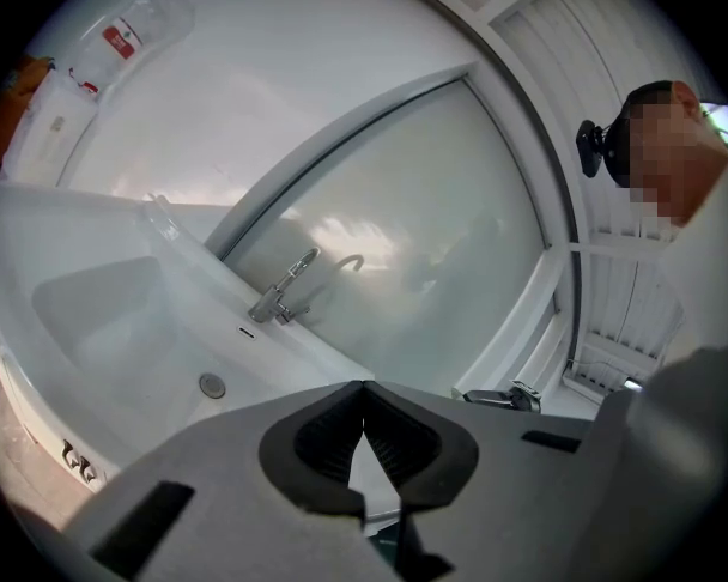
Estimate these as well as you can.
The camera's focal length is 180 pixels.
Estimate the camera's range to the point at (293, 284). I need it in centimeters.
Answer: 66.5 centimeters.
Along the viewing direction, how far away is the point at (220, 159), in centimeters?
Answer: 37.6 centimeters.
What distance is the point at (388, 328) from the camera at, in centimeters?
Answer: 84.4 centimeters.
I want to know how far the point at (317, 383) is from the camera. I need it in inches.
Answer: 19.7 inches.
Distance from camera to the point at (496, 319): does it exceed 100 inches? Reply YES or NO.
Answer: NO.
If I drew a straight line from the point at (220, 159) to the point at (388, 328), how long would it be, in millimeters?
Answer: 908 millimeters.
